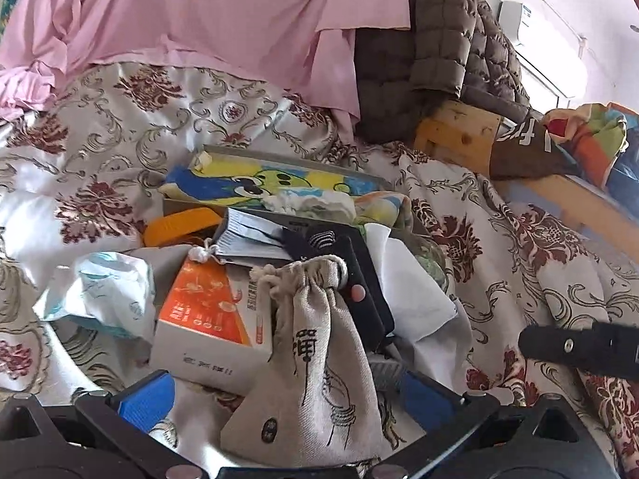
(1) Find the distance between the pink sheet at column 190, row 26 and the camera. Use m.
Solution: 0.804
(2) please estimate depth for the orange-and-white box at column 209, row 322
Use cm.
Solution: 22.2
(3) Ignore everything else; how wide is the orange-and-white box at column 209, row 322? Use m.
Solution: 0.076
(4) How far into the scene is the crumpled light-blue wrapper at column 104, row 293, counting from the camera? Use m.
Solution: 0.209
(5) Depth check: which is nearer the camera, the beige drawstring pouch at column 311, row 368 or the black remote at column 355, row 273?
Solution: beige drawstring pouch
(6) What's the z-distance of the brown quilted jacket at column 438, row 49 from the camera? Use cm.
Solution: 63.3
